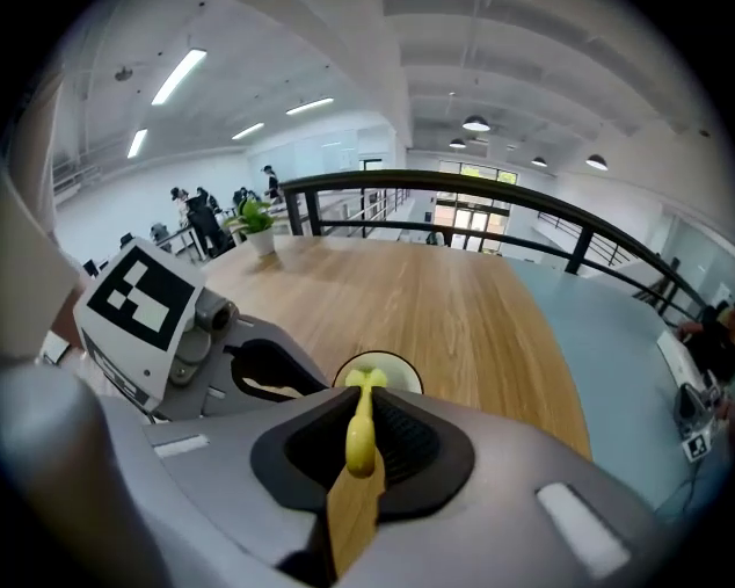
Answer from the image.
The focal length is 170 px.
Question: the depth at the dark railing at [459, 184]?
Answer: About 60.5 cm

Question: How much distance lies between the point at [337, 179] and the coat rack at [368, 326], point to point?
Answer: There isn't a coat rack in this view.

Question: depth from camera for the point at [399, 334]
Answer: About 30.8 cm

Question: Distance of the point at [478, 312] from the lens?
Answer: About 34.4 cm

